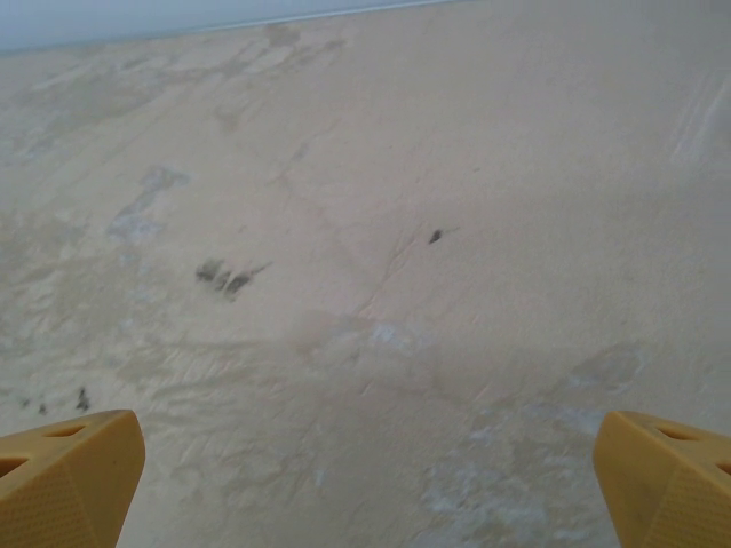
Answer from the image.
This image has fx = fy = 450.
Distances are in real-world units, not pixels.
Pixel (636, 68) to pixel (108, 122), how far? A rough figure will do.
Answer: approx. 0.35 metres
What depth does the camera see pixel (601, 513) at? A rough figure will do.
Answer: approx. 0.13 metres
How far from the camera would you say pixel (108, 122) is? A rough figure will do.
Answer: approx. 0.31 metres
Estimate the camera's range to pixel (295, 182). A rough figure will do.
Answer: approx. 0.24 metres
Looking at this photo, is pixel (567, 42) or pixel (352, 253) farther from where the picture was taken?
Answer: pixel (567, 42)
